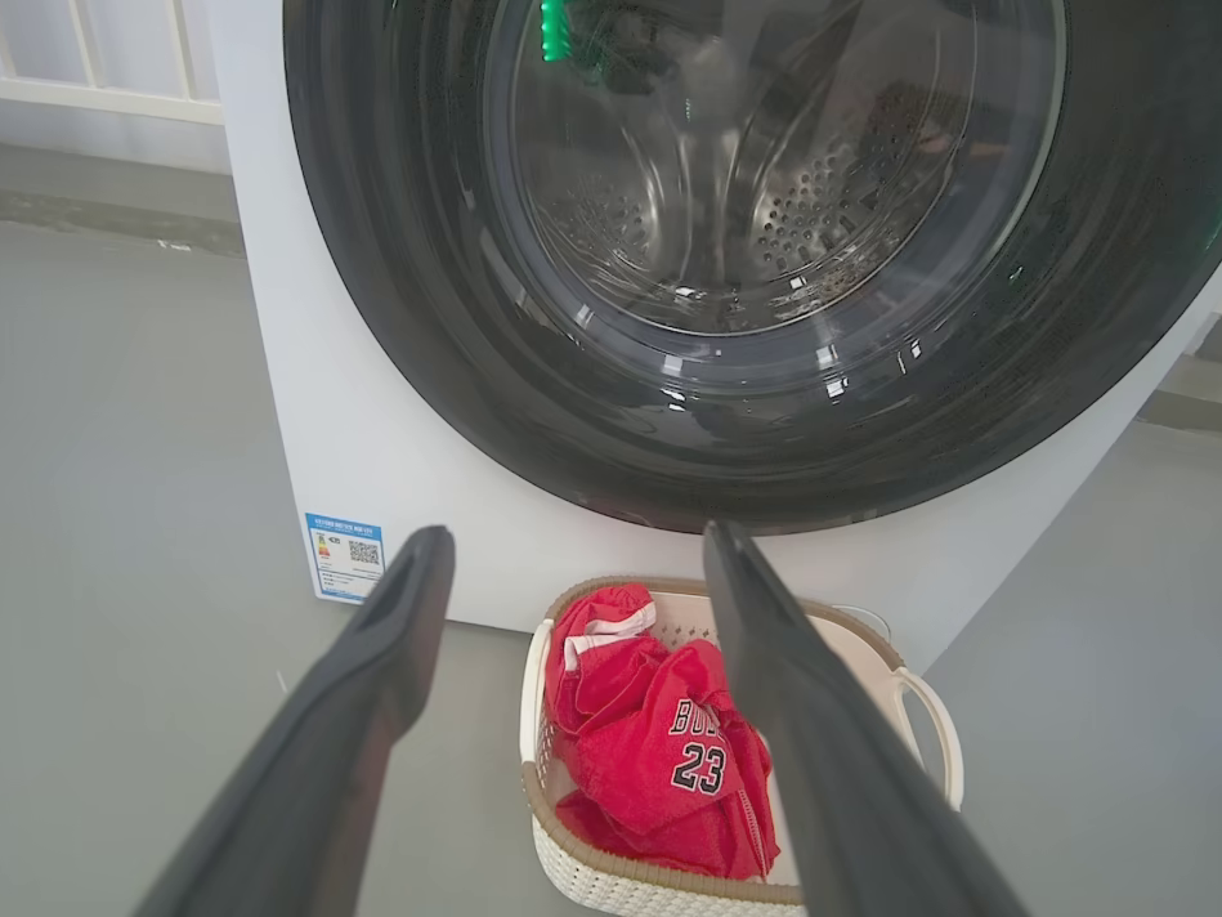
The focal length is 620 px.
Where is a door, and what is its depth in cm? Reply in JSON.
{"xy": [397, 246], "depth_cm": 37.2}
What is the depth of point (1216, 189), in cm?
29.5
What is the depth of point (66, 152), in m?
1.329
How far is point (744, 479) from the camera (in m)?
0.442
